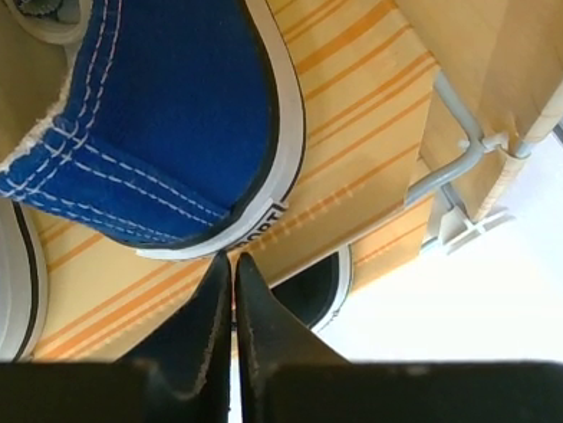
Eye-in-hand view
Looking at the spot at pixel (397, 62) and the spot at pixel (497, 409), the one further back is the spot at pixel (397, 62).
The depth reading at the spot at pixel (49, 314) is 17 centimetres.
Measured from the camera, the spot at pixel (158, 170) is 12 centimetres away.
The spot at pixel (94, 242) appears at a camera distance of 17 centimetres.
